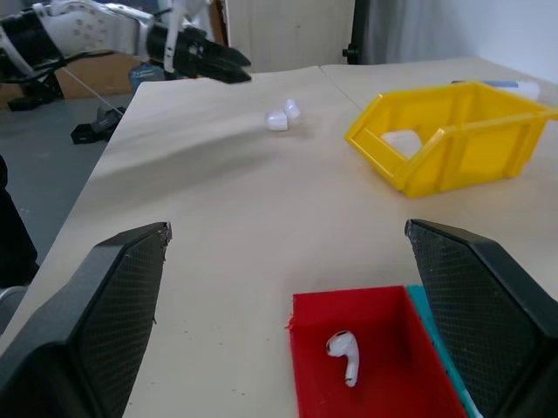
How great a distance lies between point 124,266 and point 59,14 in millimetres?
434

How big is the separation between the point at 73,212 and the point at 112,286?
0.355 m

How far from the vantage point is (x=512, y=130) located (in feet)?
1.103

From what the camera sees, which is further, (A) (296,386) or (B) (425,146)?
(B) (425,146)

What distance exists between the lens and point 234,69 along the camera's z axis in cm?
43.6

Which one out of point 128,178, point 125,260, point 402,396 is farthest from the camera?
point 128,178

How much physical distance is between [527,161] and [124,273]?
424mm

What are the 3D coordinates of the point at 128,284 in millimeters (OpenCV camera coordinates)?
(-31, 16, 73)

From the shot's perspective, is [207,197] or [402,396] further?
[207,197]

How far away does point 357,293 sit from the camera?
0.210 metres

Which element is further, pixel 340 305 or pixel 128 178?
pixel 128 178

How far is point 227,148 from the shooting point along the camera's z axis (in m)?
0.474

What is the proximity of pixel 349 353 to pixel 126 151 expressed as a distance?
40.9cm

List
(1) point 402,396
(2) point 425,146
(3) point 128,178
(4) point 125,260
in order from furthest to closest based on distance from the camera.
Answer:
(3) point 128,178 → (2) point 425,146 → (1) point 402,396 → (4) point 125,260

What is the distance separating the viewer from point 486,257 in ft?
0.232

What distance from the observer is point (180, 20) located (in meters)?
0.399

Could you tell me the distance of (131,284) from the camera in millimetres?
74

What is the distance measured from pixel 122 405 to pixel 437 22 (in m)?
1.236

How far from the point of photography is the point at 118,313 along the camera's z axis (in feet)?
0.224

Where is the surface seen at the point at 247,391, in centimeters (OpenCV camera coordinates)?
(-1.7, 11.1, 20.8)

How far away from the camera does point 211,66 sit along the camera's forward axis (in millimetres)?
427

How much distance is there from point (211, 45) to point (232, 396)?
0.381m

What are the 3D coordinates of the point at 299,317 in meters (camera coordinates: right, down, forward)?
(0.015, 0.069, 0.217)
